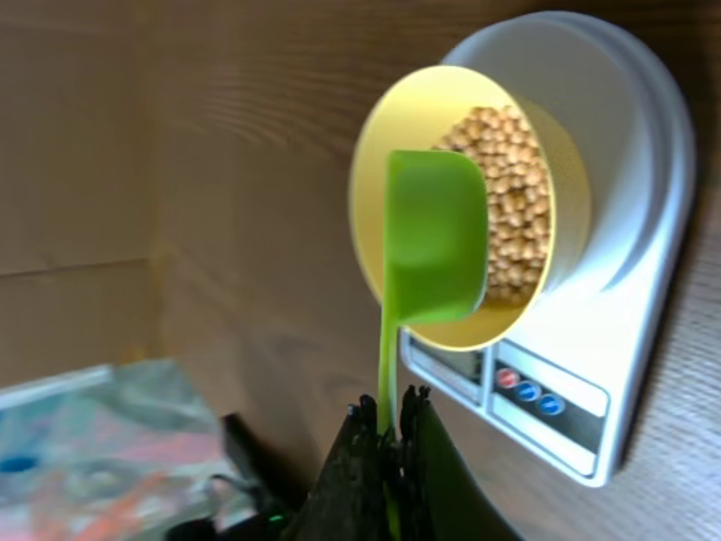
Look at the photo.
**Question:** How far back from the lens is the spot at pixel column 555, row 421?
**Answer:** 247 millimeters

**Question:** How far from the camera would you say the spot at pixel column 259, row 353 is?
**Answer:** 595 millimeters

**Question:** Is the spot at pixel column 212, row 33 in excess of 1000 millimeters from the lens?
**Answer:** No

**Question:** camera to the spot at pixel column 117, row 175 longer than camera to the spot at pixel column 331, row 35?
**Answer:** Yes

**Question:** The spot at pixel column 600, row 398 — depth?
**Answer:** 222 millimeters

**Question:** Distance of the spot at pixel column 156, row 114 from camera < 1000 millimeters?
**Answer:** Yes

